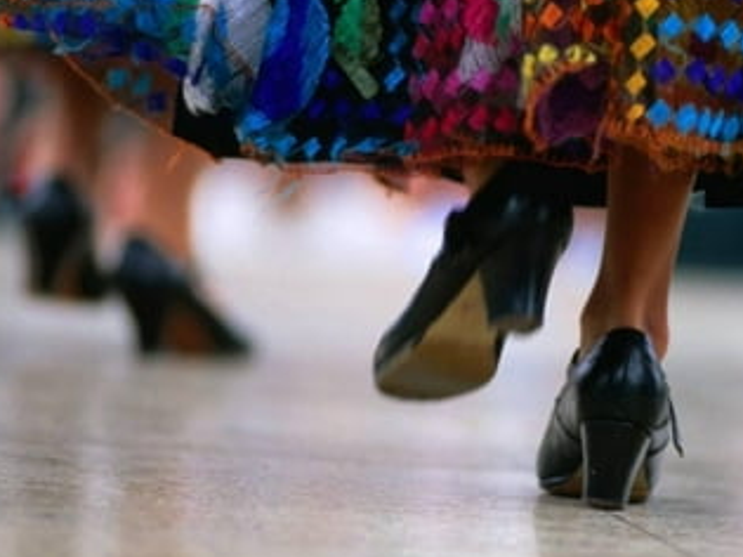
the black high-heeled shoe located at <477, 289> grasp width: 0.08 m
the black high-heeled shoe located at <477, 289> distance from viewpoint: 1.95 m
